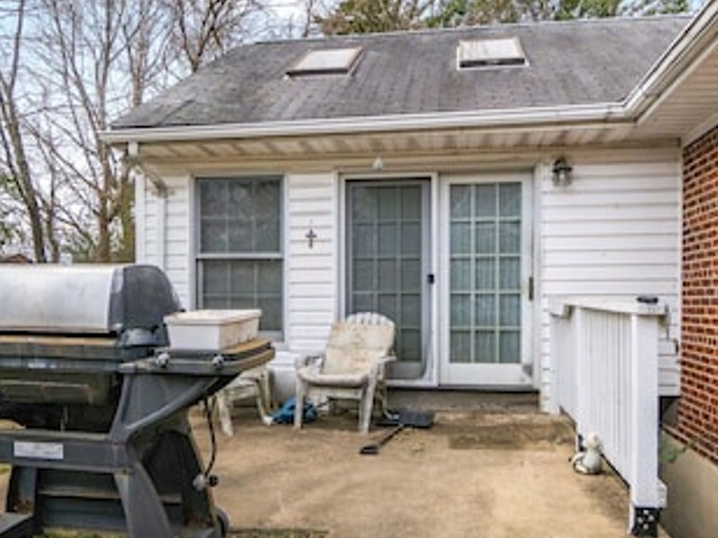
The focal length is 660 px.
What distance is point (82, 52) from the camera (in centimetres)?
1283

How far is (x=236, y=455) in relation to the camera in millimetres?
4211

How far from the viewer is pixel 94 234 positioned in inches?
523

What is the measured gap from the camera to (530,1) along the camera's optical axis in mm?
13059

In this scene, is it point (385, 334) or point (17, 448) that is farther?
point (385, 334)

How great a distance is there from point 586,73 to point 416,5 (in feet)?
29.2

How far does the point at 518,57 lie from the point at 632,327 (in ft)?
13.6

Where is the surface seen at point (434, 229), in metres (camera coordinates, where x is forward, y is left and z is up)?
(5.56, -0.65, 0.35)

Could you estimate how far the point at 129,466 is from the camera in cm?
239

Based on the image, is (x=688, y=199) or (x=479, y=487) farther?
(x=688, y=199)

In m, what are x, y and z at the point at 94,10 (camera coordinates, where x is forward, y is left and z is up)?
(12.41, 5.05, 4.96)

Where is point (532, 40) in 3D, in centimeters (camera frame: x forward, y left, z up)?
(696, -187, 247)

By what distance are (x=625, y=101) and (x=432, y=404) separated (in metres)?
2.72

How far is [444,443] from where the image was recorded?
4.38 metres

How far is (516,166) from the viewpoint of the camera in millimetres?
5408

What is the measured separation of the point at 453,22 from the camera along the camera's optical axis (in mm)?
13346

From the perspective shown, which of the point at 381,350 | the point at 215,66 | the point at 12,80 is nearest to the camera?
the point at 381,350

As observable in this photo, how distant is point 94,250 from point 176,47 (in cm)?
450

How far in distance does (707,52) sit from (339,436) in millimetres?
3278

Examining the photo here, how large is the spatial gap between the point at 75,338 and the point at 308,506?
59.5 inches

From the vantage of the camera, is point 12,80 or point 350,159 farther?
point 12,80

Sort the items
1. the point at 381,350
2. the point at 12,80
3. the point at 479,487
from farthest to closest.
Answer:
the point at 12,80 → the point at 381,350 → the point at 479,487

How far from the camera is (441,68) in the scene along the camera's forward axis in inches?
248
